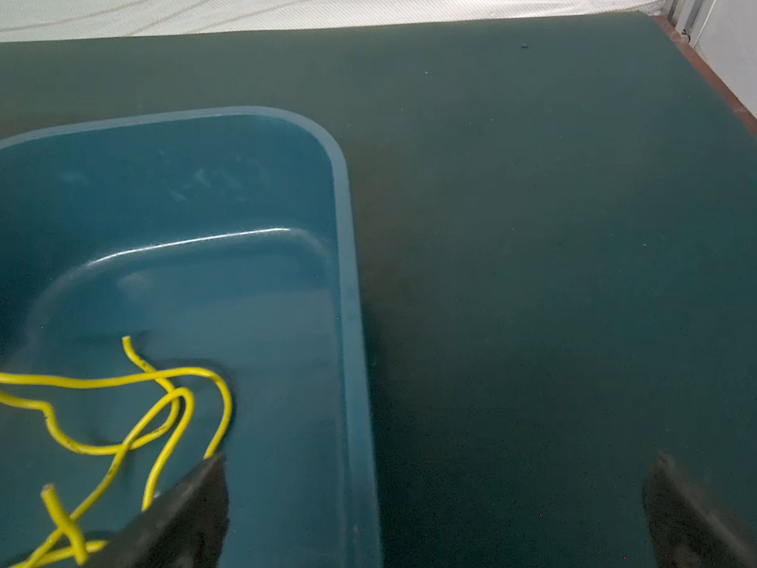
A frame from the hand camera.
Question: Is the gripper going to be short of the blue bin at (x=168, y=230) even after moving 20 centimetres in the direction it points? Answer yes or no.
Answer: no

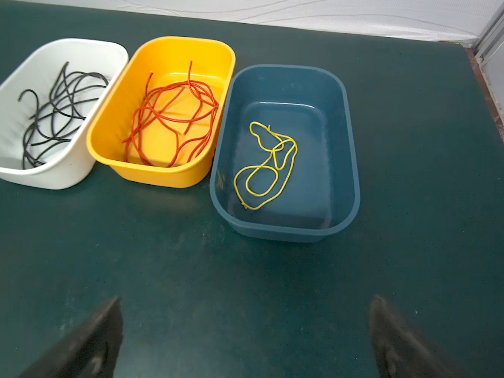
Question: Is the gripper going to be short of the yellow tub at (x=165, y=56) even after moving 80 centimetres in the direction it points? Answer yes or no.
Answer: no

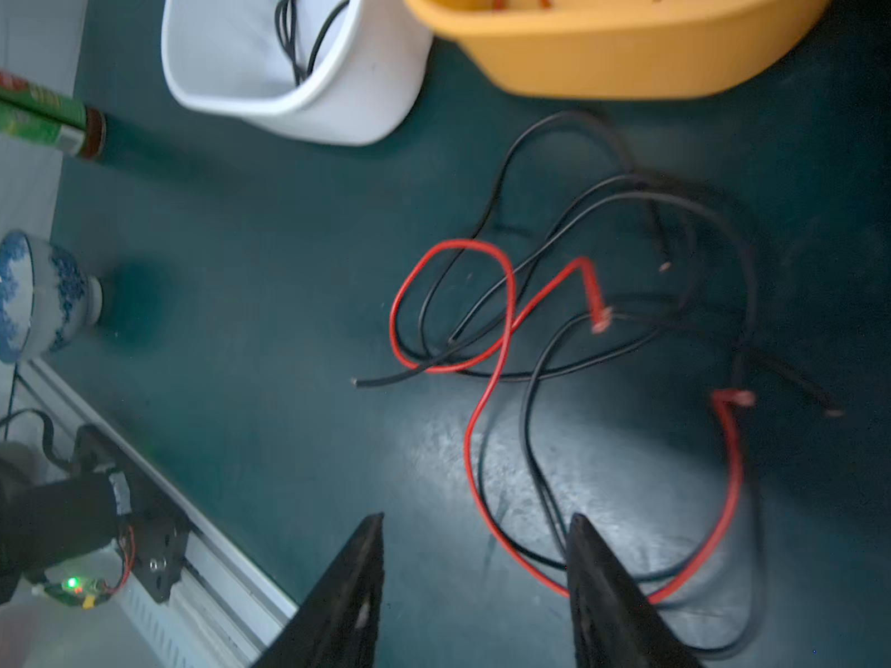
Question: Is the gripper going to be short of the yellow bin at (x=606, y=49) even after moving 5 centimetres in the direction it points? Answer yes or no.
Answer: yes

